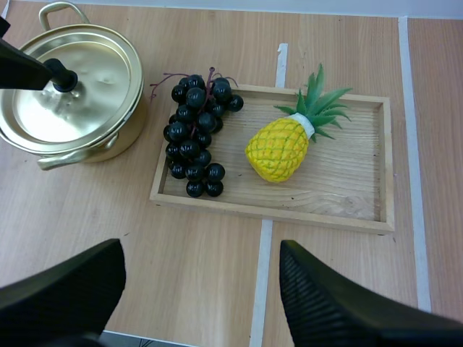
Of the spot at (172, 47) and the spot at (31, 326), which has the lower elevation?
spot at (172, 47)
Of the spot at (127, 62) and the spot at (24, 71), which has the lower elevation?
spot at (127, 62)
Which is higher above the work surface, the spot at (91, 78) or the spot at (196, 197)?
spot at (91, 78)
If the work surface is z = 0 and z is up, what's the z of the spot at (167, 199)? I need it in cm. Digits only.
2.4
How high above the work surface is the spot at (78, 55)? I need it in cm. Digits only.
7.2
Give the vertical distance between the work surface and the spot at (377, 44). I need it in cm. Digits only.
0.0
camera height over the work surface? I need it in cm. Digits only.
32.1
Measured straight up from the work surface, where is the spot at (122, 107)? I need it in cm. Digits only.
7.4
